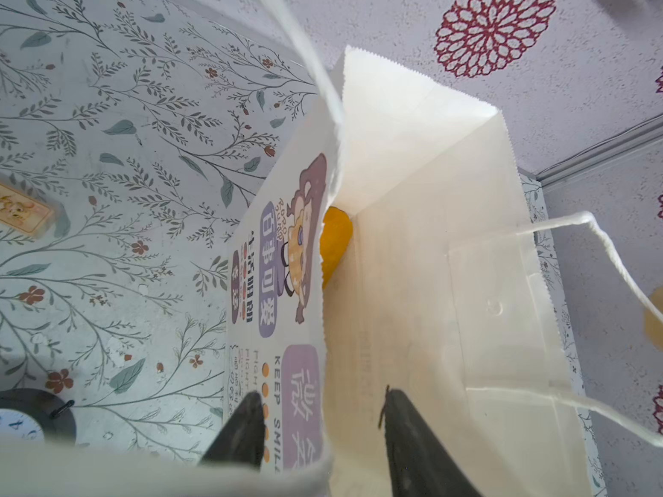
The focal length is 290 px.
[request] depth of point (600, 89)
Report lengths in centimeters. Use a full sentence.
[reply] From the look of it, point (600, 89) is 56 cm from the camera.
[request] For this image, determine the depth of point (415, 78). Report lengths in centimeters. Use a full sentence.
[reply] The camera is separated from point (415, 78) by 15 cm.
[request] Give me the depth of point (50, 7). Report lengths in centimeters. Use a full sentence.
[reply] Relative to the camera, point (50, 7) sits at a depth of 32 cm.
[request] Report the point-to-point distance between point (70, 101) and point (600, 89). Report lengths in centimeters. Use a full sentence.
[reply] Point (70, 101) and point (600, 89) are 85 cm apart.
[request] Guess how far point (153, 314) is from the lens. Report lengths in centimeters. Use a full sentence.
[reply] Point (153, 314) sits 29 cm from the camera.
